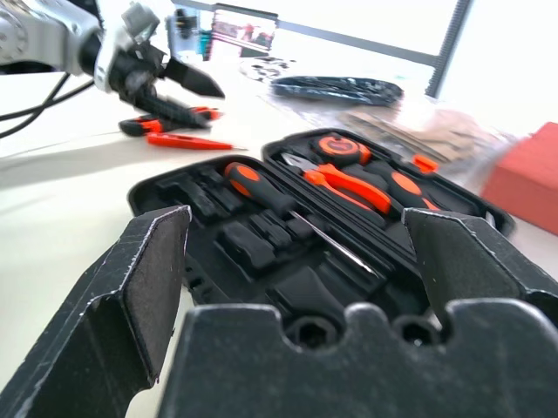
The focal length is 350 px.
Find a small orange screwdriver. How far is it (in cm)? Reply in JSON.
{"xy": [187, 142], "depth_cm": 42.5}
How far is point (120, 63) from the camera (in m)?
0.34
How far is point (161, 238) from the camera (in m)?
0.08
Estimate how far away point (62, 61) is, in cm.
34.5
